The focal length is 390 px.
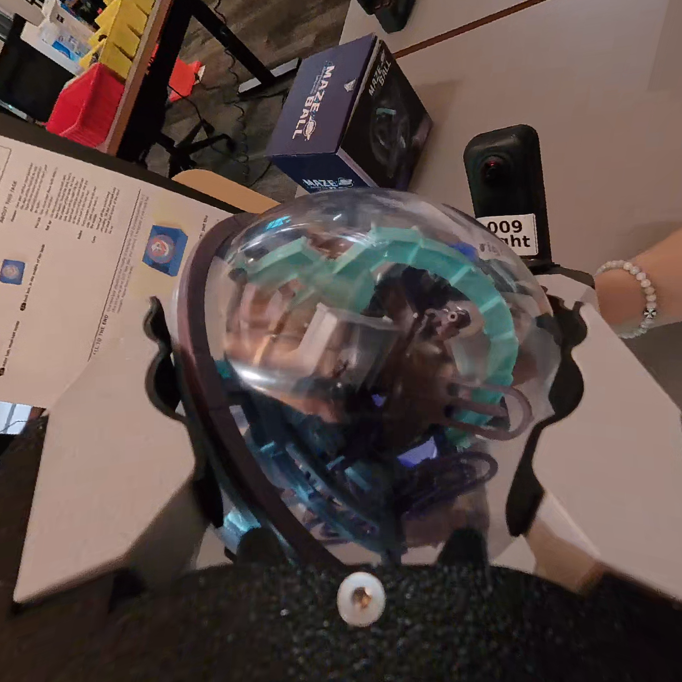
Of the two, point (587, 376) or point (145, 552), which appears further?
point (587, 376)

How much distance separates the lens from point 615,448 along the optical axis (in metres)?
0.072

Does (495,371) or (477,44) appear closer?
(495,371)

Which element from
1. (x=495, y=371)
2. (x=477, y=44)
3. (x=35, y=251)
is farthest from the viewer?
(x=477, y=44)

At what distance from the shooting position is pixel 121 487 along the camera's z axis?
71 mm

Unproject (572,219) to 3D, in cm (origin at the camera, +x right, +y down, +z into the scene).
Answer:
(28.9, -15.2, 46.7)

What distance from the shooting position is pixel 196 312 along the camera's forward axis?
0.379ft

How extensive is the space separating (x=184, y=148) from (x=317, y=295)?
2830mm

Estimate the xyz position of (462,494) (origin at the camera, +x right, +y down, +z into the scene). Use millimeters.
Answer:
(36, 45, 116)

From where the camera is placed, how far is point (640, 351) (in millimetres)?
395

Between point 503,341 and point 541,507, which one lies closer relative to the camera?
point 541,507

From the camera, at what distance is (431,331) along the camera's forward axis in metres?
0.120

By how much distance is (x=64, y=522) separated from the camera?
0.066 m

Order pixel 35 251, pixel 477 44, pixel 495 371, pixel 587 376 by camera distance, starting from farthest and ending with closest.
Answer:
1. pixel 477 44
2. pixel 35 251
3. pixel 495 371
4. pixel 587 376

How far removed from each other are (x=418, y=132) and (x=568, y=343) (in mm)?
609

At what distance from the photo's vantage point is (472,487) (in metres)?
0.117

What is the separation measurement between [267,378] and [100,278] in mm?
457

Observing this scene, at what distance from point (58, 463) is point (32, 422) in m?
0.015

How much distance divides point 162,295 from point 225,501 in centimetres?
44.7

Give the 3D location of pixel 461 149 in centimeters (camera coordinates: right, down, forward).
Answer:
(19.0, -29.9, 59.5)

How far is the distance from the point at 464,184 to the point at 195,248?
0.546 metres

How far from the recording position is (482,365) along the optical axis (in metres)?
0.121

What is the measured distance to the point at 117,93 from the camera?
155.2cm
